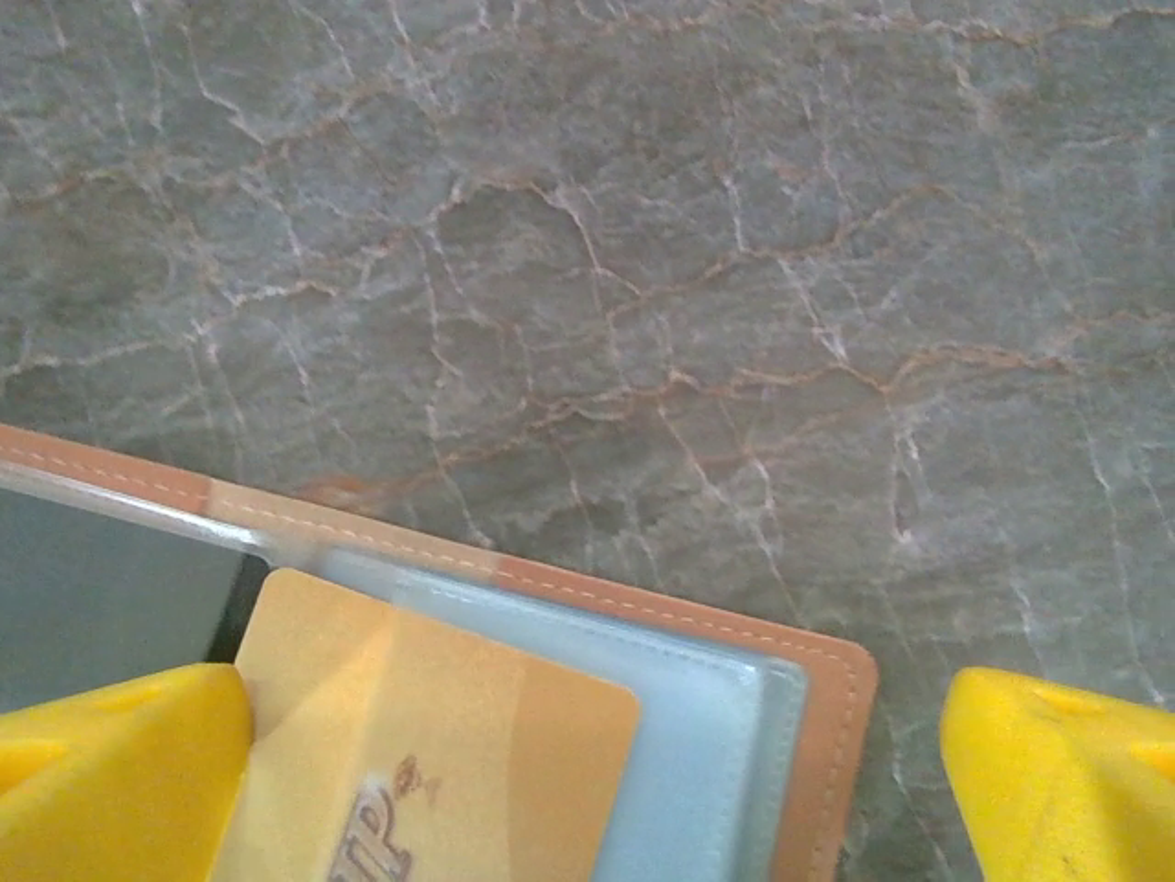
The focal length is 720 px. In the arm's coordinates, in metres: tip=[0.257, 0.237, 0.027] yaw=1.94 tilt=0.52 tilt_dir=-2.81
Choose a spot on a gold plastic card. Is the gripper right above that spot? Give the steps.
Gold plastic card: at (432, 737)
Spot straight below the gripper: (596, 690)
Gap right in the picture ≈ -0.023 m
Gap up in the picture ≈ -0.006 m
Picture right, in the arm's axes = (cos(yaw), sin(yaw)) = (cos(1.94), sin(1.94)) = (-0.361, 0.933)
Picture up, in the arm's axes = (-sin(yaw), cos(yaw)) = (-0.933, -0.361)
Move = gap right * picture right + gap up * picture up = -0.023 * (-0.361, 0.933) + (-0.006) * (-0.933, -0.361) = (0.014, -0.019) m
Target = tip + move = (0.257, 0.237) + (0.014, -0.019) = (0.271, 0.218) m
Distance to move = sqrt(0.014^2 + (-0.019)^2) = 0.024 m
Lined up (within 0.02 m)? 0.024 >= 0.02, so no
